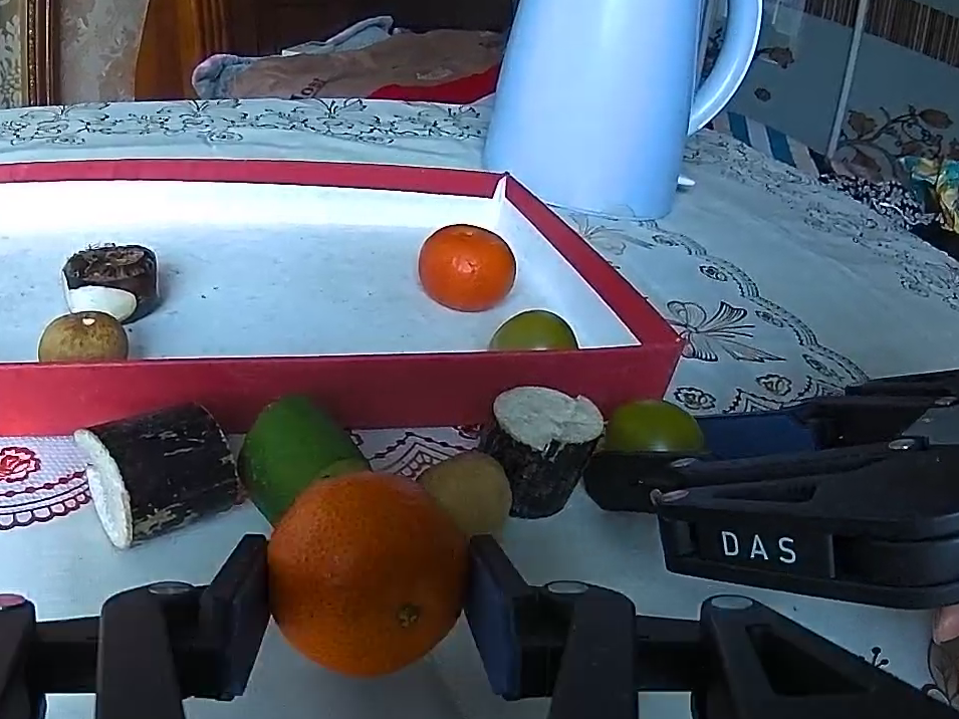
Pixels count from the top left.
(1) Which side of the small orange seen at 467,267, left or right from the camera's view, is nearer to the brown round fruit seen at 82,335 for a hand to reach in?
Solution: left
(2) Does nudging the small orange seen at 467,267 on its right side, as the camera sees it, move it farther or closer, relative to the brown round fruit seen at 82,335?
Solution: closer
